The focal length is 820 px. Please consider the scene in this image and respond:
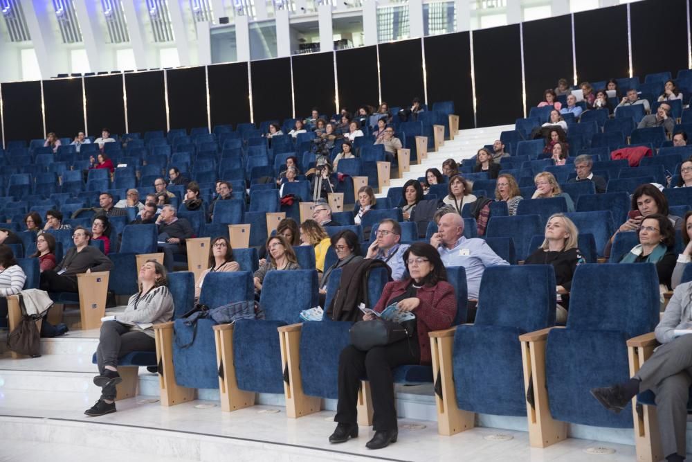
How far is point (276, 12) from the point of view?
1402 centimetres

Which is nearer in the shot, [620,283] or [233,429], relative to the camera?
[620,283]

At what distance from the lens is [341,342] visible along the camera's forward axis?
11.7ft

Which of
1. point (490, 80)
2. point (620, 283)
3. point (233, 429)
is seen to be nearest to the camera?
point (620, 283)

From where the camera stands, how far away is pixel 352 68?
42.9 feet

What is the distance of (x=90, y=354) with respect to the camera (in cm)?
512

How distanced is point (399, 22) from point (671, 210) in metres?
9.33

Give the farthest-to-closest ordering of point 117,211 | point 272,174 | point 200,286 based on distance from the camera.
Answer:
point 272,174, point 117,211, point 200,286

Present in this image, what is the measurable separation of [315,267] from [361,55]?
860 cm

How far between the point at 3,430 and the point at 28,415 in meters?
0.15

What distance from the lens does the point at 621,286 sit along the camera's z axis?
9.98ft

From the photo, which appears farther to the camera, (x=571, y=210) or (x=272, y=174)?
(x=272, y=174)

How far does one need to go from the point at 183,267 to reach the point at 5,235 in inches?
55.9

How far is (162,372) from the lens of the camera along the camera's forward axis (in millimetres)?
4230

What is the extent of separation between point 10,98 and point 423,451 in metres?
13.2

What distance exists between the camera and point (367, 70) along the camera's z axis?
12922mm

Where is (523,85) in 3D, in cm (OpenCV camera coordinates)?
(252, -206, 1162)

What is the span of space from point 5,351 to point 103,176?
16.4ft

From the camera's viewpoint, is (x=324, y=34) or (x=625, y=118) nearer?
(x=625, y=118)

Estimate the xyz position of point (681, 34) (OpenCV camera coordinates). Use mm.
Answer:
(4419, -2581, 10781)

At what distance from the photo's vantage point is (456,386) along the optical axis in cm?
328

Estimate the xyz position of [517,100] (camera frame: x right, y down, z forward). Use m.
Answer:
(2.43, -1.86, 11.62)

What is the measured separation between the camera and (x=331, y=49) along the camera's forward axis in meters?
13.7
